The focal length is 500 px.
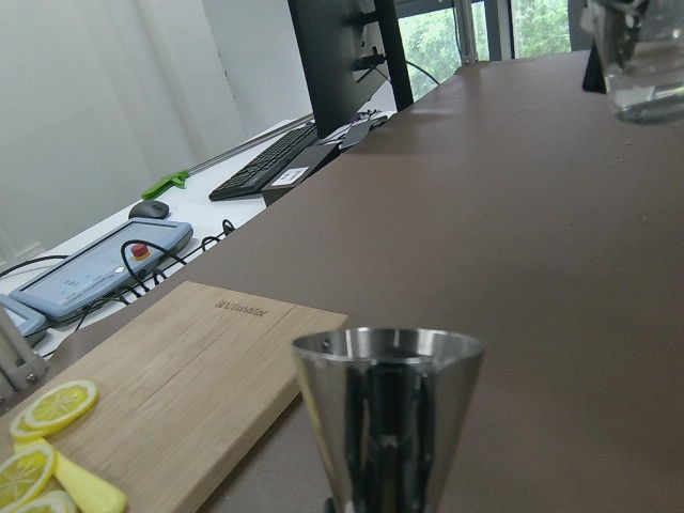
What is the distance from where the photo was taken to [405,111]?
1063 mm

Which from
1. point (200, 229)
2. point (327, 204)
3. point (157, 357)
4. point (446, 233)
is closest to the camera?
point (157, 357)

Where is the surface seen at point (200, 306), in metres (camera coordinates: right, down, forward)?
(-0.150, 0.049, 0.524)

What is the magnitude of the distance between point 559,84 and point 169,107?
6.728 ft

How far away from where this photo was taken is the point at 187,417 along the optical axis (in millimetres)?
383

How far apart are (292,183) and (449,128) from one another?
1.009 feet

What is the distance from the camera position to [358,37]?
1062 mm

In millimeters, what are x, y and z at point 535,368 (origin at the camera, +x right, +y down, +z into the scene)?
(140, 79, 359)

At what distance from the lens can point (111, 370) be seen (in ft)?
1.517

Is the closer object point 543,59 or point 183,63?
point 543,59

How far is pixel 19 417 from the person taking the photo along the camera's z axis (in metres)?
0.419

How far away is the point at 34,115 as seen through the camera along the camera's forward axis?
2238mm

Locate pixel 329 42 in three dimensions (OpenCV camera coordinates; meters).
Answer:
(-0.024, -0.404, 0.925)

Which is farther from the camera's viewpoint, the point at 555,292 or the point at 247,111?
the point at 247,111

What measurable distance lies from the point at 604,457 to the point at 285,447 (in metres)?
0.204

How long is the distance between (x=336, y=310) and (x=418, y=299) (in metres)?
0.081

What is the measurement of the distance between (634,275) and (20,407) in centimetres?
54.8

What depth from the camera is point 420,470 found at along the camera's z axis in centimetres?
11.4

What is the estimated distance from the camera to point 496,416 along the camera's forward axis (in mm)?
331

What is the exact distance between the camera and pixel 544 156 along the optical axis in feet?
2.222

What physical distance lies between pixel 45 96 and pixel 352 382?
2.652 metres

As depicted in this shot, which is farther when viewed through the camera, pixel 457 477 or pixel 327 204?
pixel 327 204

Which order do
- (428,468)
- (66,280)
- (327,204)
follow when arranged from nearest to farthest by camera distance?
(428,468), (327,204), (66,280)
